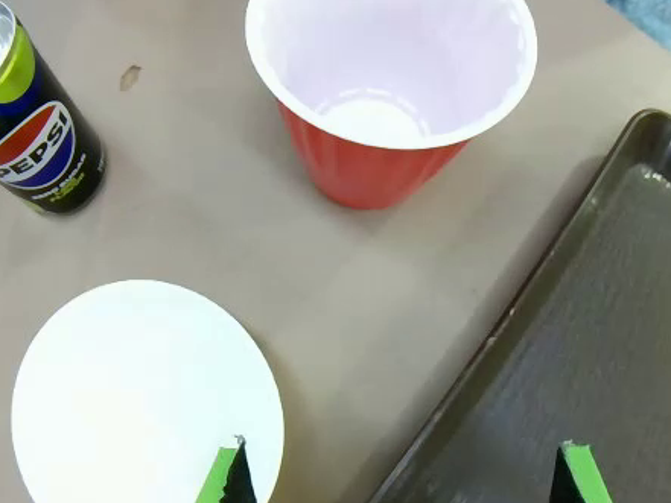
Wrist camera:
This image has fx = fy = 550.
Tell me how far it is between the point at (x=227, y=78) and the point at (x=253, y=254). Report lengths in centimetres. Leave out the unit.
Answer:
9.9
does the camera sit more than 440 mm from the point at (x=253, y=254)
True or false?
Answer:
false
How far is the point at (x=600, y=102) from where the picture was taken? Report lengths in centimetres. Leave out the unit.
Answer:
28.6
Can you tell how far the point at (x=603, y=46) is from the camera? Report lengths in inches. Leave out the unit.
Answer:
11.7
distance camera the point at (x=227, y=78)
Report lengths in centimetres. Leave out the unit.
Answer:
28.2
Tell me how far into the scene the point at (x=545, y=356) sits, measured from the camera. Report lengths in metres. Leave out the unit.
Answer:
0.246
